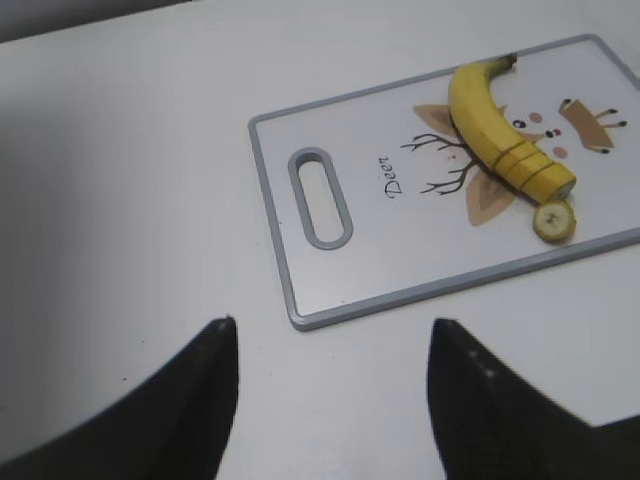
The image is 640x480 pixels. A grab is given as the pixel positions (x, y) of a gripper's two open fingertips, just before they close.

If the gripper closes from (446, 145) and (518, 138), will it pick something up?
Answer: Yes

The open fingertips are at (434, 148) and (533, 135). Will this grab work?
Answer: Yes

